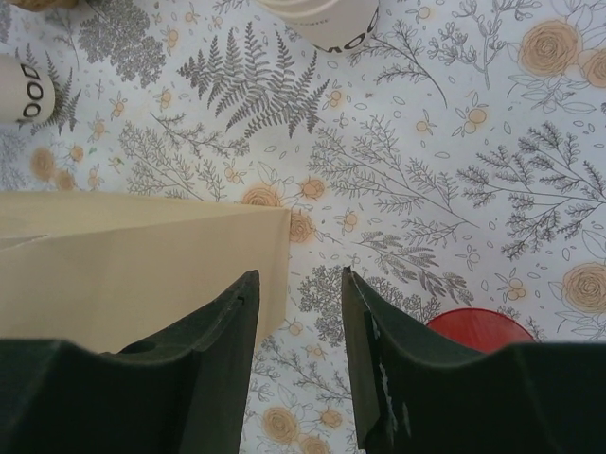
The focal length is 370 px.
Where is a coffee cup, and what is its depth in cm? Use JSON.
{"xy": [26, 89], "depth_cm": 38.1}
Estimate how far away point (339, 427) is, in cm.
35.6
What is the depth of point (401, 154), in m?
0.31
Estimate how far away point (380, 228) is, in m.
0.33
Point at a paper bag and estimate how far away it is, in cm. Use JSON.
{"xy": [101, 270], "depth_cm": 14.1}
